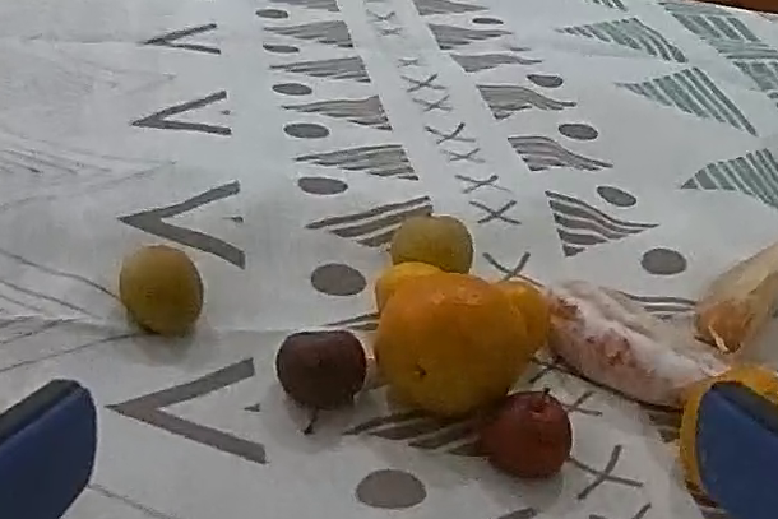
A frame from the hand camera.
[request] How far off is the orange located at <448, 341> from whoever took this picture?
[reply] 26.2cm.
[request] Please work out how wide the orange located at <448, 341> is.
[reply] 4.3cm.
